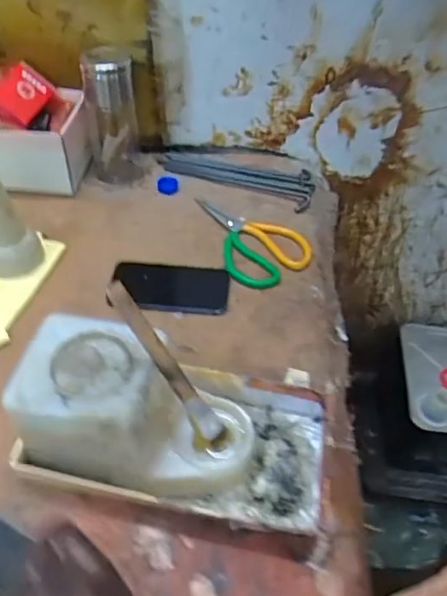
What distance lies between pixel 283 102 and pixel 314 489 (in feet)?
1.877

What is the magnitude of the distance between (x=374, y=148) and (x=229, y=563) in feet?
2.199

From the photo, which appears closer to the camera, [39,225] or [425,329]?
[39,225]

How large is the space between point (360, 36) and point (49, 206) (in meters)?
0.491

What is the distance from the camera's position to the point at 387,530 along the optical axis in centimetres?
123.1

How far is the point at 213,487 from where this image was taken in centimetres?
48.1

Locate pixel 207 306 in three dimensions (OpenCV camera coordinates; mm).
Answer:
(-19, 10, 646)

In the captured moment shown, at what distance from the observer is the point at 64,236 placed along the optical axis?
72.9 centimetres

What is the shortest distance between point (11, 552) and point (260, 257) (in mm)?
434

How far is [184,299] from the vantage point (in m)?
0.648

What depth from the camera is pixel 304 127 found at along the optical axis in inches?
33.03

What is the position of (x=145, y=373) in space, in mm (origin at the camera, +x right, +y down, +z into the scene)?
(-65, 63, 446)

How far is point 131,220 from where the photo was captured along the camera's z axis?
2.459 ft

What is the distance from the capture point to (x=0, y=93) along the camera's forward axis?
0.728 metres

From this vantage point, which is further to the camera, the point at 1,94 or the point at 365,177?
the point at 365,177

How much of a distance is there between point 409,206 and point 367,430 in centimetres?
65.3

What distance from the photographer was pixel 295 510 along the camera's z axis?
0.476m

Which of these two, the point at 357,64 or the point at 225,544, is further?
the point at 357,64

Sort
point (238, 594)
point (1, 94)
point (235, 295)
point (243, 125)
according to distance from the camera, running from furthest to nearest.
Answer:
point (243, 125) → point (1, 94) → point (235, 295) → point (238, 594)

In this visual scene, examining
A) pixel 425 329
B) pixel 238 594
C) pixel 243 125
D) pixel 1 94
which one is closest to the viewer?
pixel 238 594

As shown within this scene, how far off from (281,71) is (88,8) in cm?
27.8

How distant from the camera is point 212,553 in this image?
1.507 ft

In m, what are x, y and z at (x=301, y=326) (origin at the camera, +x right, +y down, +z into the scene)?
(0.093, 0.033, 0.635)
